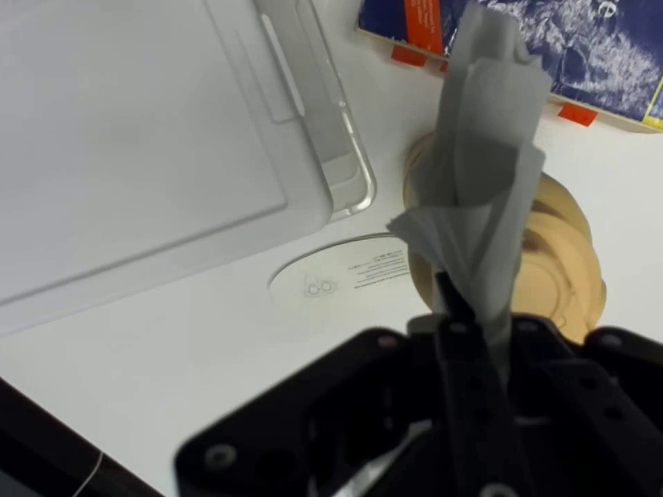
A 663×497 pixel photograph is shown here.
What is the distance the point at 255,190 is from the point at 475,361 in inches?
9.49

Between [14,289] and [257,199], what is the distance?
193mm

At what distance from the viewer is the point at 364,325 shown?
1.597 feet

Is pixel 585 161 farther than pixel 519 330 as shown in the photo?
Yes

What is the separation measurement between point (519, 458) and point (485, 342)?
0.050m

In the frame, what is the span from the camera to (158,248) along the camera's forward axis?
0.348 metres

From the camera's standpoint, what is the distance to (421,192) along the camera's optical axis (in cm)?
15.5

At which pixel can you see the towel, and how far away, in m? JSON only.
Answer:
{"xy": [485, 172], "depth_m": 0.140}

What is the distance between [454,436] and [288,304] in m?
0.412

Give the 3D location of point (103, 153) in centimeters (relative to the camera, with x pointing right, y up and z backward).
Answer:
(-14.3, 6.0, -33.1)

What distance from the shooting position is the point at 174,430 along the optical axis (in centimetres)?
56.0

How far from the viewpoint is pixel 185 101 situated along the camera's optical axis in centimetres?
31.2

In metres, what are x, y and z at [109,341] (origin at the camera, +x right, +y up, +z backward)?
(-0.221, -0.093, -0.526)

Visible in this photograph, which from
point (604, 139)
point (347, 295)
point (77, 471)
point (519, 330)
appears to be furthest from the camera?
point (77, 471)

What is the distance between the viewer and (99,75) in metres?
0.315

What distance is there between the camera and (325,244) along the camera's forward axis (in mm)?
460

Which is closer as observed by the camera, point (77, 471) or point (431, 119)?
point (431, 119)

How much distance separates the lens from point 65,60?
0.315 metres
